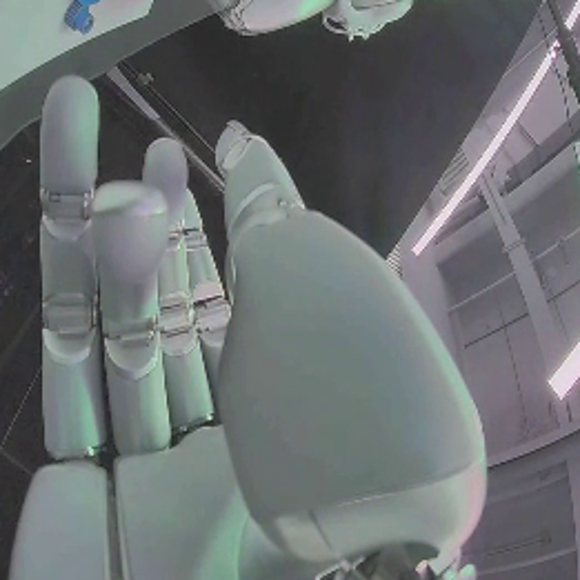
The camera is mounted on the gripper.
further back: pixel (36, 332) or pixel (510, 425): Pixel (510, 425).
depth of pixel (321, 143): 107.0 cm.
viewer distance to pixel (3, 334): 49.7 cm.
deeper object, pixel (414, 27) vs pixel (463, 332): Pixel (463, 332).
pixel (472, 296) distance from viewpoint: 258.1 cm.
